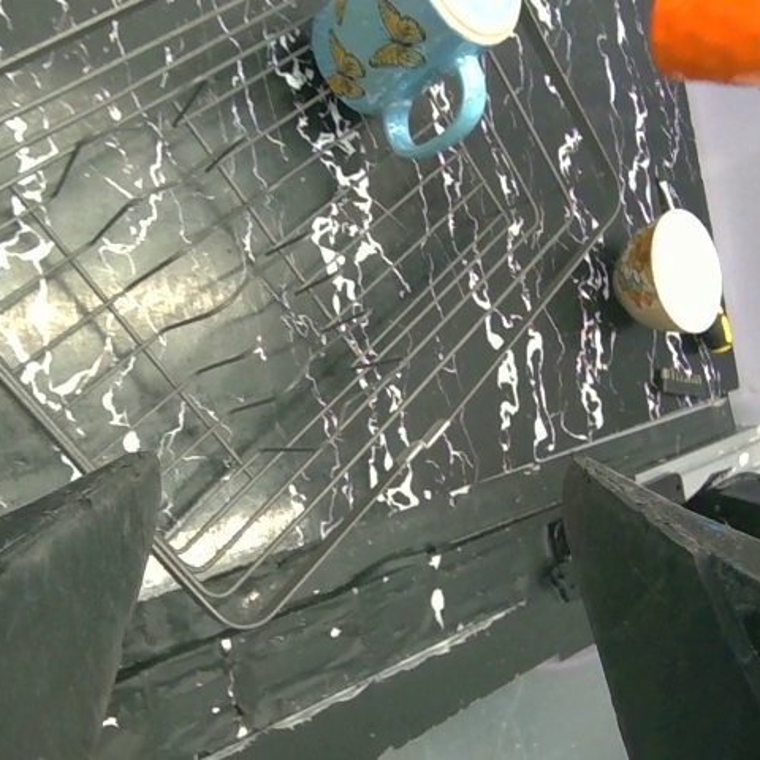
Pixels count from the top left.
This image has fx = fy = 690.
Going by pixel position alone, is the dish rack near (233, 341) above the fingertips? yes
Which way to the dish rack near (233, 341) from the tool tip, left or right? left
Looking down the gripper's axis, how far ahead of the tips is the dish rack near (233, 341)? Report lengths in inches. about 8.6 inches
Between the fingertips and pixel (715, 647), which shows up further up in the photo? the fingertips
